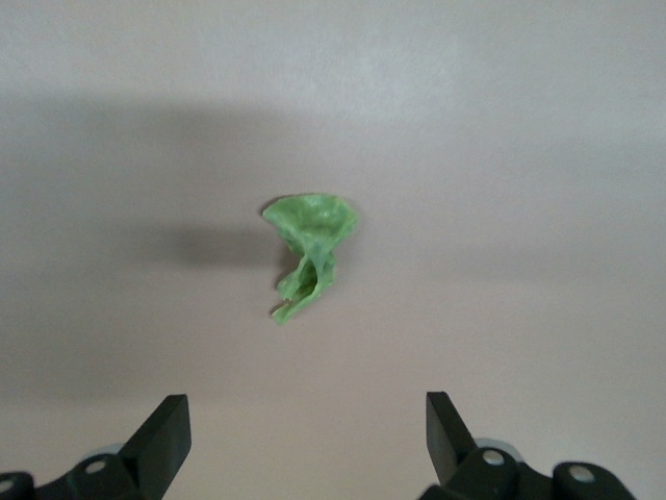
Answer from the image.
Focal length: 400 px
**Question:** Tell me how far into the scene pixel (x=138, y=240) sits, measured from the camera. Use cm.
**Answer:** 34.1

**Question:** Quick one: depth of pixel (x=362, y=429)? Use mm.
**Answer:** 435

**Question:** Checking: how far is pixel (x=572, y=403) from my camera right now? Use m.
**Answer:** 0.452

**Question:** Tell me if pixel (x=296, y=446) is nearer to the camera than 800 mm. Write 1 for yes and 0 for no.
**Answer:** 1

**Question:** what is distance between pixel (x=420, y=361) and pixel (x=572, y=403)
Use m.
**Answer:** 0.194

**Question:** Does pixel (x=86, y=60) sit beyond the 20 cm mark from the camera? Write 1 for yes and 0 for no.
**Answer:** 1

